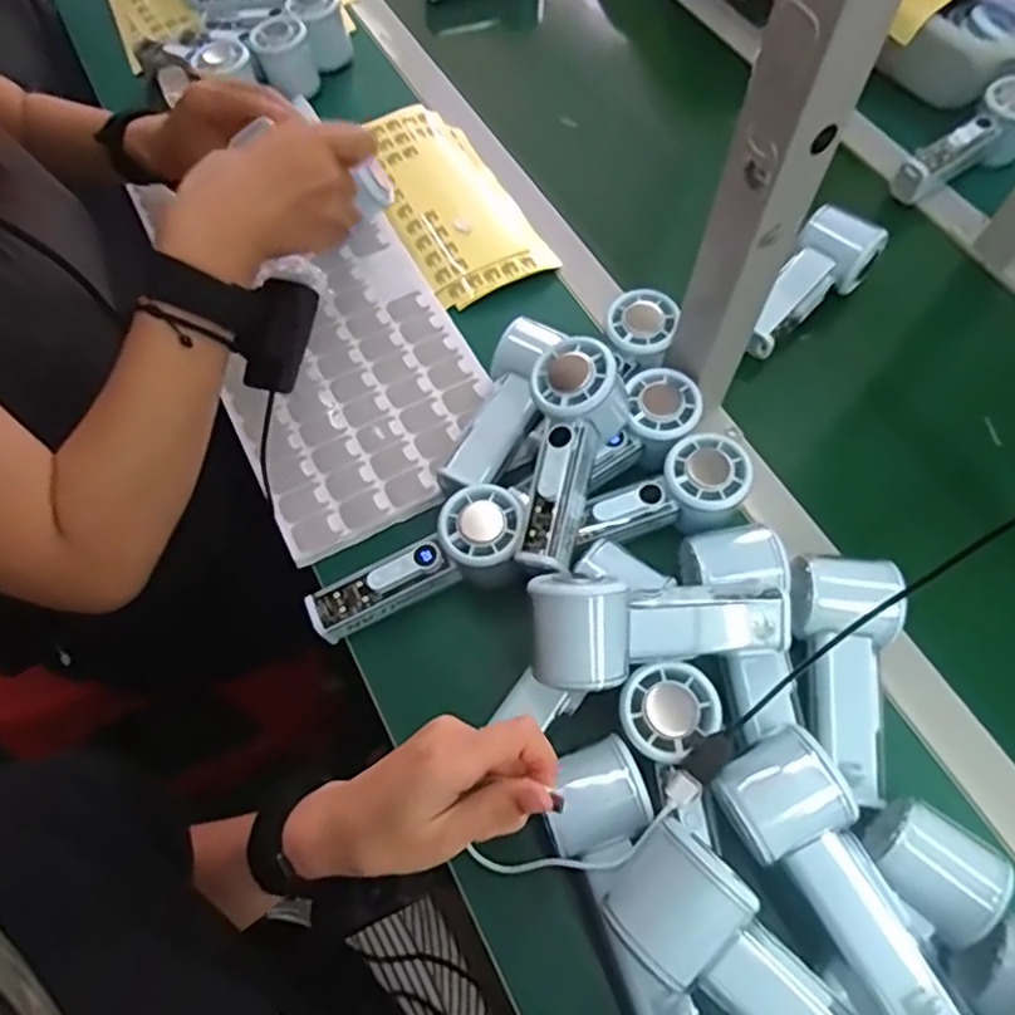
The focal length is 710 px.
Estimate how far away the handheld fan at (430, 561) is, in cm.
47.5
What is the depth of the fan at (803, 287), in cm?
59.0
